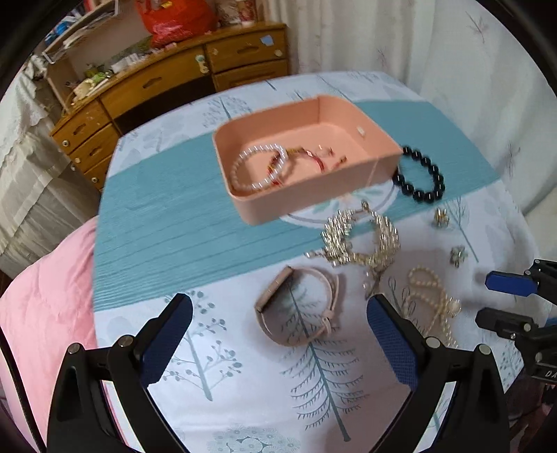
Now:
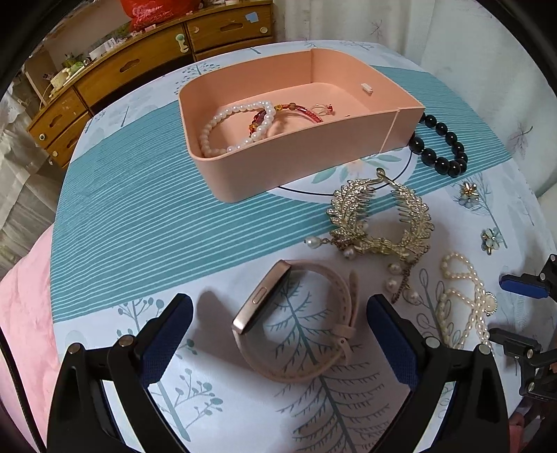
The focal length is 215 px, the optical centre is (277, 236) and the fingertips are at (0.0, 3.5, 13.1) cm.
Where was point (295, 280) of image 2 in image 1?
[297, 279]
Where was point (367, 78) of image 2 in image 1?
[361, 123]
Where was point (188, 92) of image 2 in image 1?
[221, 134]
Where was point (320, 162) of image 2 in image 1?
[318, 198]
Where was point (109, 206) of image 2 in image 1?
[153, 221]
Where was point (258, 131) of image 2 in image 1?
[274, 173]
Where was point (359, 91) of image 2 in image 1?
[355, 133]
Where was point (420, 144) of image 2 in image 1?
[400, 179]
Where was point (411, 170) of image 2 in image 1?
[392, 200]
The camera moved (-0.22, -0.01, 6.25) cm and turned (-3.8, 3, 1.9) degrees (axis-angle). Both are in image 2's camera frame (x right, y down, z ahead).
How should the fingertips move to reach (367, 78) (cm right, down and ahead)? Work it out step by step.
Match in image 1: (361, 123)
Lens distortion: too large to triangulate
Depth ≈ 15.5 cm
Right of the camera ≈ 8.8 cm
Down from the camera ≈ -15.5 cm
Offset = (right, down, depth) - fingertips = (8.8, -15.5, 15.5) - (0.0, 3.5, 13.1) = (8.8, -19.0, 2.4) cm
Between the fingers? no
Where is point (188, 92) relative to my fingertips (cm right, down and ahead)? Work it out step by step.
Match in image 1: (221, 134)
Lens distortion: too large to triangulate
Depth ≈ 14.9 cm
Right of the camera ≈ -8.0 cm
Down from the camera ≈ -13.0 cm
Offset = (right, down, depth) - fingertips = (-8.0, -13.0, 14.9) - (0.0, 3.5, 13.1) = (-8.0, -16.5, 1.8) cm
Between the fingers? no
